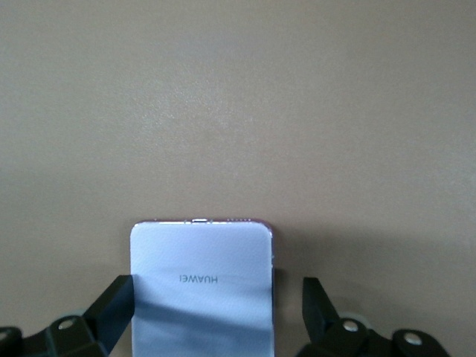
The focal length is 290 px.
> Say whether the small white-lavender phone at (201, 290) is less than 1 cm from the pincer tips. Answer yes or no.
no
